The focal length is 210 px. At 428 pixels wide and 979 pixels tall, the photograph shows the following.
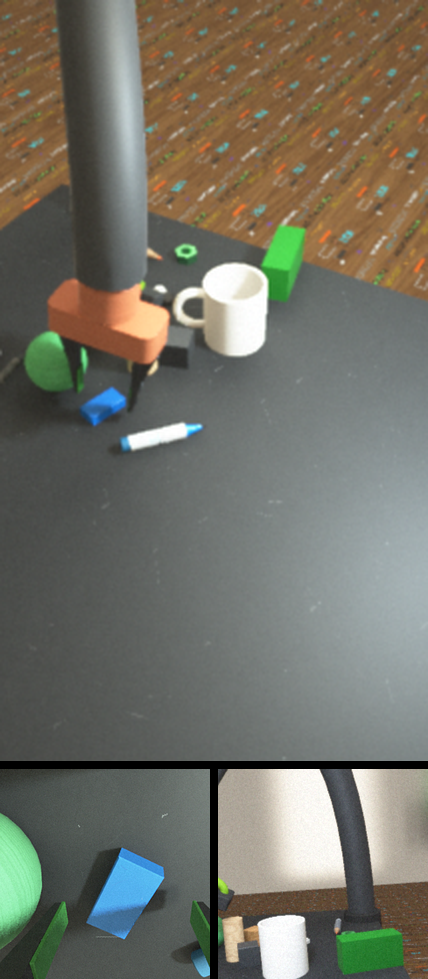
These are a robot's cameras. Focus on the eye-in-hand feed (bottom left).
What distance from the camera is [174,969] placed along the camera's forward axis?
0.450ft

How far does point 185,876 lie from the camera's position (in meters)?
0.105

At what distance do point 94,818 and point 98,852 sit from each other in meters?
0.017

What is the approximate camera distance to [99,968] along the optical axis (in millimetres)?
151

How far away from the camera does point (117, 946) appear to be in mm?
138

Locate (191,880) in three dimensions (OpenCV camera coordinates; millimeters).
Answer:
(45, 3, 106)

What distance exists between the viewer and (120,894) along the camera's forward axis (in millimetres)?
104

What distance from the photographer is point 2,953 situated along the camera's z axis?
0.163 meters

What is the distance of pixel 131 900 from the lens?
0.341 ft

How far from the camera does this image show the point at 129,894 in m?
0.103

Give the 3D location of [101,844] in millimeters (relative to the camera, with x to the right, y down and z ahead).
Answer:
(-2, -15, 107)

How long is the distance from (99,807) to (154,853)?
34 millimetres

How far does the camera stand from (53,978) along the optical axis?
0.544 feet

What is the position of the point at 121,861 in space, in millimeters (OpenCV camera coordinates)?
(8, -6, 95)
